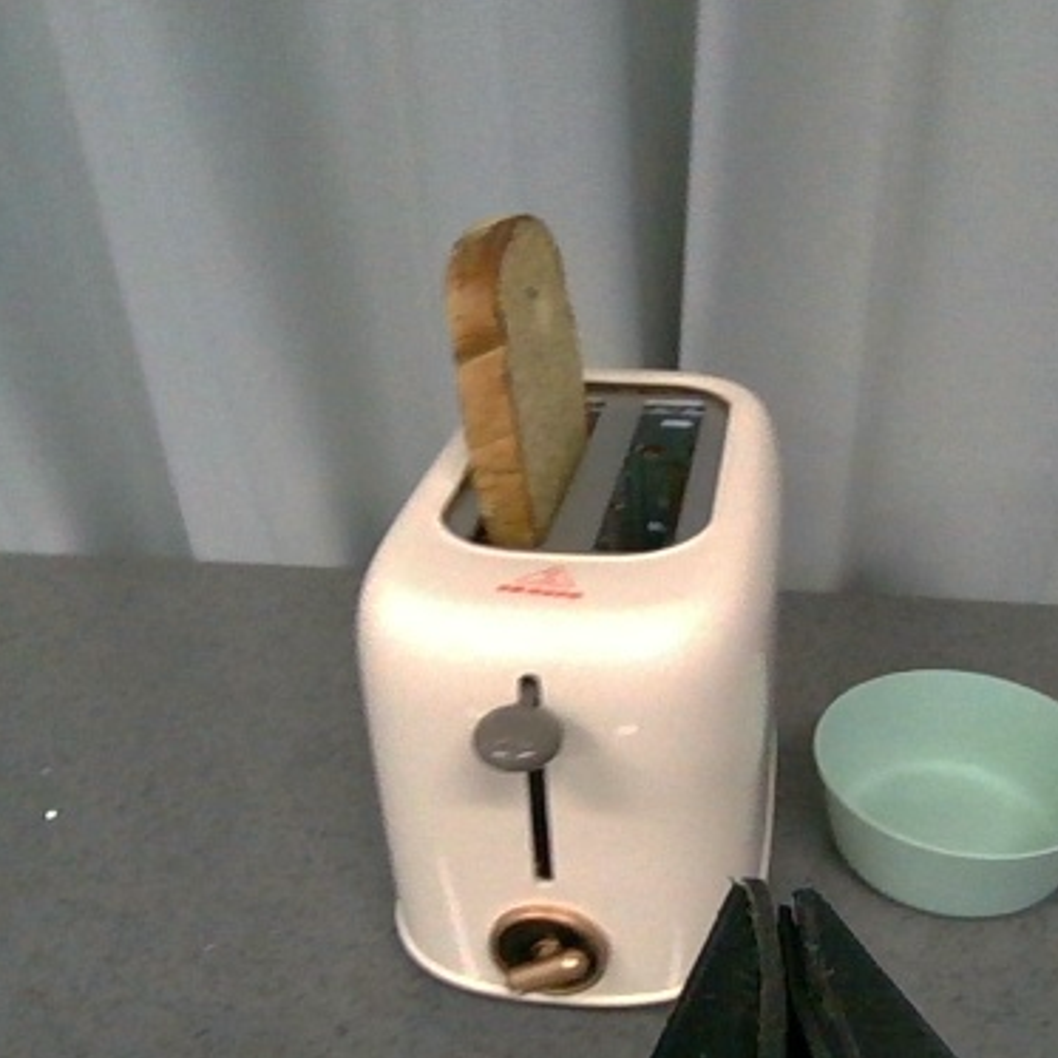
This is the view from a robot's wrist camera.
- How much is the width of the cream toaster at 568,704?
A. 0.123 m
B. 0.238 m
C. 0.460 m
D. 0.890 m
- A.
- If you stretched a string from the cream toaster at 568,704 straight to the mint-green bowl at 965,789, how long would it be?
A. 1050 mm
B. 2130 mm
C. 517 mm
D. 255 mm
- D.
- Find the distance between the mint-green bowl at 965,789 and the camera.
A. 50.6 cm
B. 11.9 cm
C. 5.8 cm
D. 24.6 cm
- A.
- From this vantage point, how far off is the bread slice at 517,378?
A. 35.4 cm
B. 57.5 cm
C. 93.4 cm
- A.
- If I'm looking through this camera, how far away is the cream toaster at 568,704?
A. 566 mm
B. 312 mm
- B.
